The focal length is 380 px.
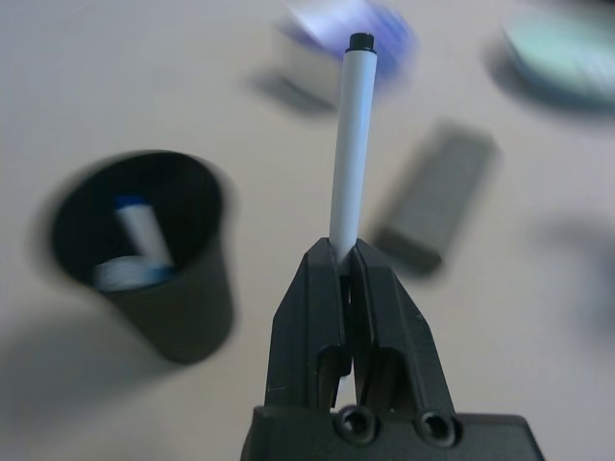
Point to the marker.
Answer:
(348, 143)

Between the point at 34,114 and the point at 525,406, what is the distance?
55.8 centimetres

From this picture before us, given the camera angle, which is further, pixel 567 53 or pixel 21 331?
pixel 567 53

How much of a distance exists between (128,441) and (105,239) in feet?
0.415

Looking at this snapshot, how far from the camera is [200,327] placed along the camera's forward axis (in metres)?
0.220

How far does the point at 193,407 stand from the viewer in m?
0.241

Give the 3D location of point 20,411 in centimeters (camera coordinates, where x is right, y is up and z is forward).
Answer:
(-17.9, -11.3, 23.8)

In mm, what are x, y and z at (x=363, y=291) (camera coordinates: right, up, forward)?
(15, -15, 99)

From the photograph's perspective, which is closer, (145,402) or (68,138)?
(145,402)

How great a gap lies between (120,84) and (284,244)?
13.10 inches

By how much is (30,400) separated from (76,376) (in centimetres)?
2.8

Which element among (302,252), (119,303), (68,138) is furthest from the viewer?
(68,138)

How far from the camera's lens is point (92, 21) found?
0.591 m

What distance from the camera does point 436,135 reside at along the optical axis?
0.430 metres

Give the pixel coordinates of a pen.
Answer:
(135, 235)

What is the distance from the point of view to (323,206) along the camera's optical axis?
35.6 cm

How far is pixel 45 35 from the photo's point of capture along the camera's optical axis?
1.842 feet

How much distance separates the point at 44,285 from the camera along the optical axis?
0.970ft

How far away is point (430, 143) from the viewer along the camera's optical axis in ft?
1.380
